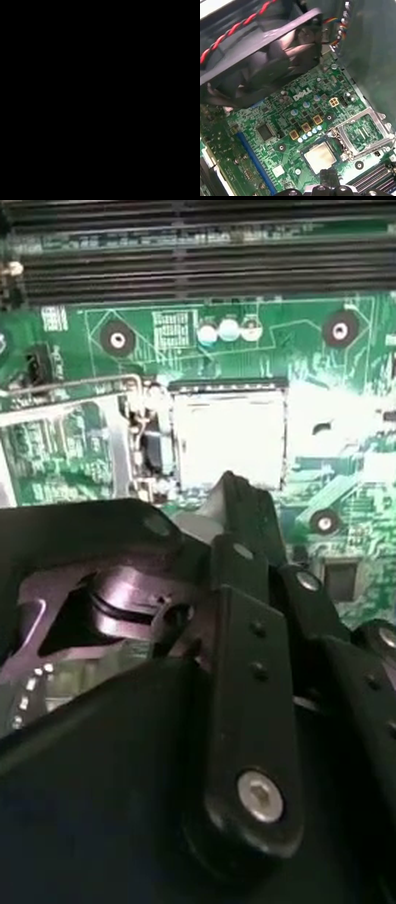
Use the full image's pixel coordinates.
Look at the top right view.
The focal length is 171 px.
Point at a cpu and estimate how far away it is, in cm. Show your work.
Pixel: (320, 155)
Edges: (309, 163), (332, 151)
Apparent size = √((332 - 309)² + (163 - 151)²) = 26 px
Real size ≈ 3.4 cm
Depth = focal length × real size / apparent size = 171 × 3.4 / 26 = 22.4 cm
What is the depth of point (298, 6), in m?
0.10
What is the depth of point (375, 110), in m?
0.23
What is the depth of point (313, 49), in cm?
15.5
